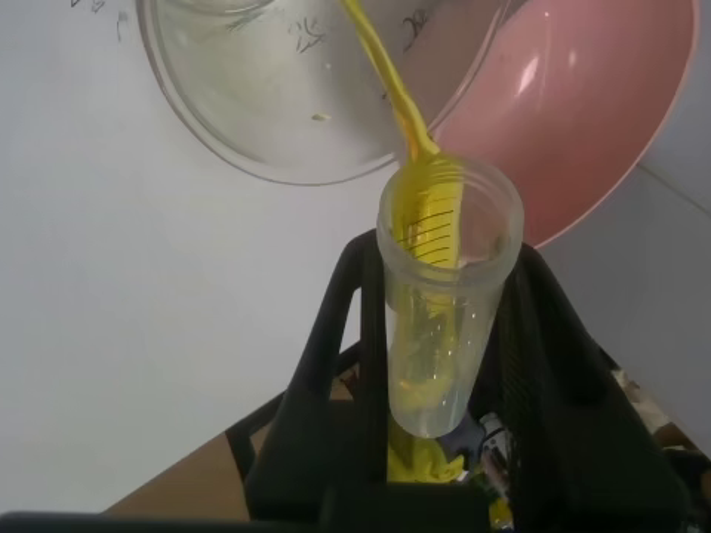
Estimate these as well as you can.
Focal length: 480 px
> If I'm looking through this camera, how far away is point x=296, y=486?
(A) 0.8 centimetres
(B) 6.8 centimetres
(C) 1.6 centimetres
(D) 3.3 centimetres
B
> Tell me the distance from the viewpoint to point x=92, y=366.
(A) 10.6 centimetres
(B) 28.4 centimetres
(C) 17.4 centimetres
B
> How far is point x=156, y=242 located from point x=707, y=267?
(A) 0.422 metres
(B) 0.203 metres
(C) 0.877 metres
A
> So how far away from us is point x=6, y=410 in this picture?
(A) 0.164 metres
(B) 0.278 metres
B
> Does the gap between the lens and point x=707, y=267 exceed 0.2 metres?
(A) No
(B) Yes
B
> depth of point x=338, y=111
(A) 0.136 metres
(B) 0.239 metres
B
